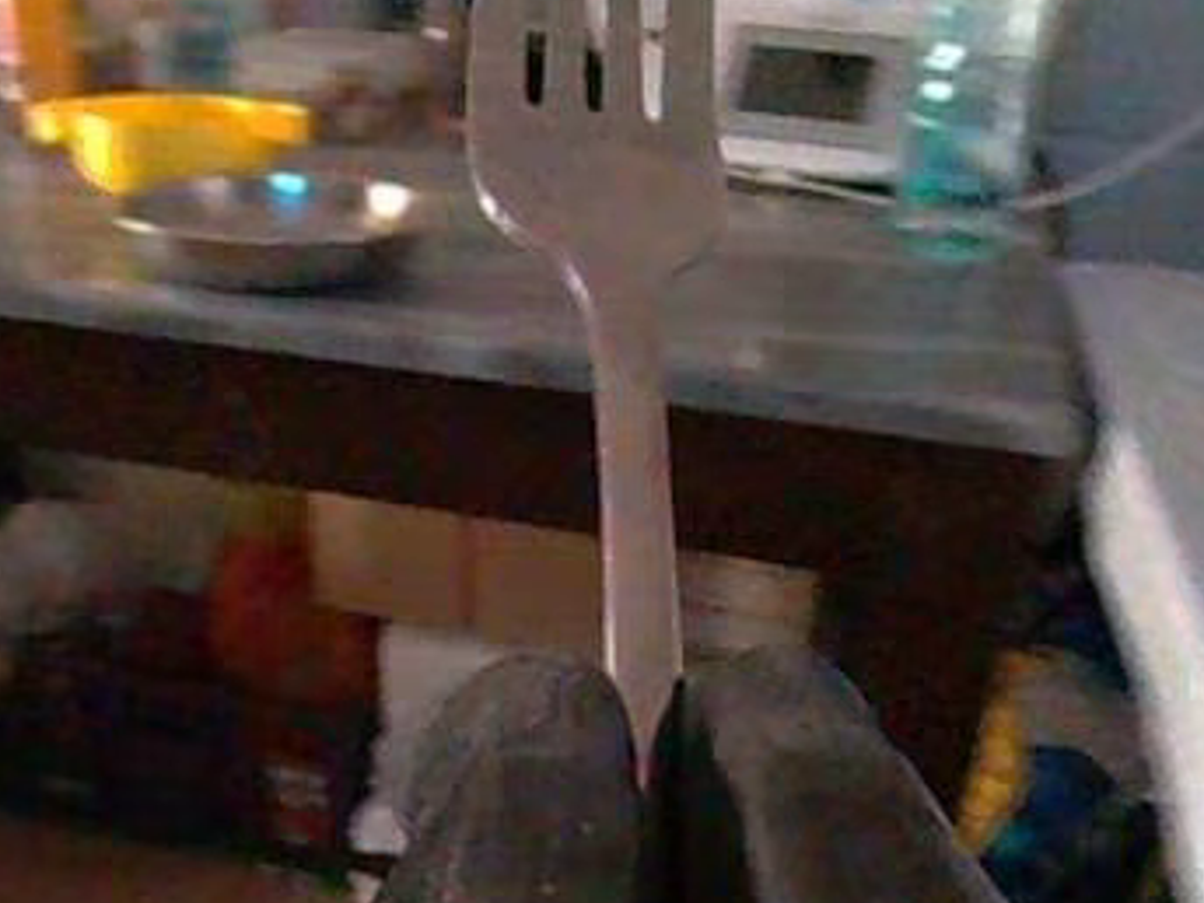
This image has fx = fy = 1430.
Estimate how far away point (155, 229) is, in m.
0.638
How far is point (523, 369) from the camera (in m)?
0.602
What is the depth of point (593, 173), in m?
0.133
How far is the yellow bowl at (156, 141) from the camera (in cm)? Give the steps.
True span ≈ 12.6 cm
Endpoints: (73, 148), (310, 131)
Span in the image = √((310 − 73)² + (148 − 131)²) = 238 px
Depth = focal length × true span / span in the image = 1430 × 12.6 / 238 = 75.7 cm
